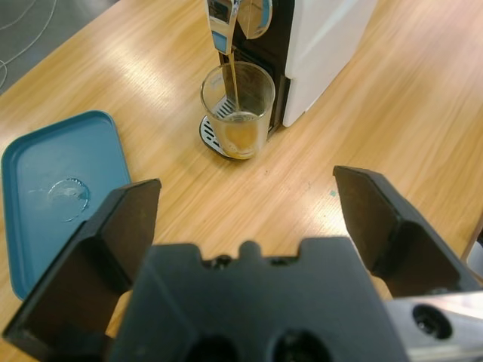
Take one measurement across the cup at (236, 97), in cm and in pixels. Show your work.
True size ≈ 10.1 cm
Opposite edges: (226, 154), (243, 62)
Size in the image = √((243 − 226)² + (154 − 62)²) = 94 px
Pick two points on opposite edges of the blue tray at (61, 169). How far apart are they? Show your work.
True size ≈ 20.6 cm
Opposite edges: (6, 233), (111, 118)
Size in the image = √((111 − 6)² + (233 − 118)²) = 156 px
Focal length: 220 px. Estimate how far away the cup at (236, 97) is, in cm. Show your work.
Depth = focal length × true size ÷ size in the image = 220 × 10.1 ÷ 94 = 23.6 cm
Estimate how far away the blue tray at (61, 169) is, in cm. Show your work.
Depth = focal length × true size ÷ size in the image = 220 × 20.6 ÷ 156 = 29.1 cm
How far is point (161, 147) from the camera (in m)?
0.323
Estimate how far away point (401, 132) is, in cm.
32.0
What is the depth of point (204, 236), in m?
0.286
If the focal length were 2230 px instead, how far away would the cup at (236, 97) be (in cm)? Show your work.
Depth = focal length × true size ÷ size in the image = 2230 × 10.1 ÷ 94 = 239.6 cm
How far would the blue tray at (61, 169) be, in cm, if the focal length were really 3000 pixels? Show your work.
Depth = focal length × true size ÷ size in the image = 3000 × 20.6 ÷ 156 = 396.2 cm
